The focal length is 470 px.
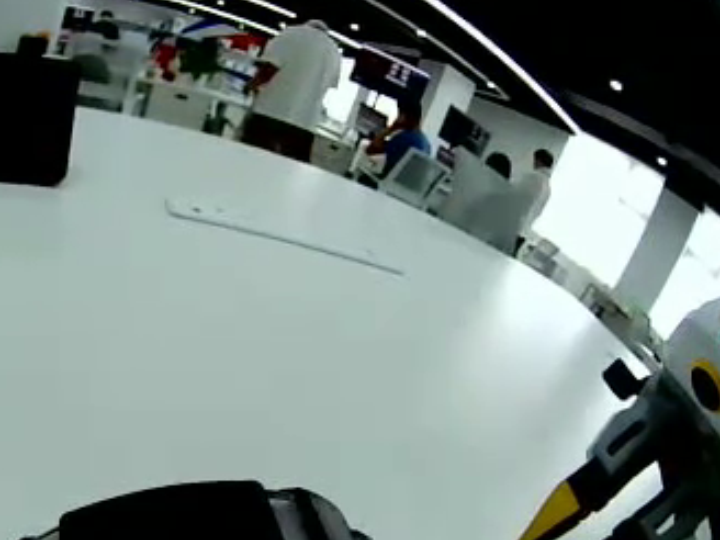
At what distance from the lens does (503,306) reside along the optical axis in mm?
739

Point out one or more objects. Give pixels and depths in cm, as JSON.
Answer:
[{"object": "white power strip", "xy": [268, 231], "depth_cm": 48.5}]

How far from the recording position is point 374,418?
0.27m

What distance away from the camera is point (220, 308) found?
297mm

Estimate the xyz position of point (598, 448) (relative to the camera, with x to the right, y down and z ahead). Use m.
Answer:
(0.145, 0.089, 0.231)

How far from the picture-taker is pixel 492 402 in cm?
38.4

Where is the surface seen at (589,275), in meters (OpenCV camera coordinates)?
(2.694, -0.075, 4.951)

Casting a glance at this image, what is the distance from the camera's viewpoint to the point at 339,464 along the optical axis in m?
0.22

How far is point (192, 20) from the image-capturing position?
5.58 metres

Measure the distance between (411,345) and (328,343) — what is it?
0.325 ft

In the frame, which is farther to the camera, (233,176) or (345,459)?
(233,176)

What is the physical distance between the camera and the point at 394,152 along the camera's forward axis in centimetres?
329.1

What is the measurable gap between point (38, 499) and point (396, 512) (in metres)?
0.16

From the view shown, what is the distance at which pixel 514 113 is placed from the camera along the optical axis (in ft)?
21.71

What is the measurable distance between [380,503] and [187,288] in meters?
0.19

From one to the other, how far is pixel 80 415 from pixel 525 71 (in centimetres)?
620.7

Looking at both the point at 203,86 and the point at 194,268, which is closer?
the point at 194,268

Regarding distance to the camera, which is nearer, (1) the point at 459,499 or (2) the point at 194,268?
(1) the point at 459,499
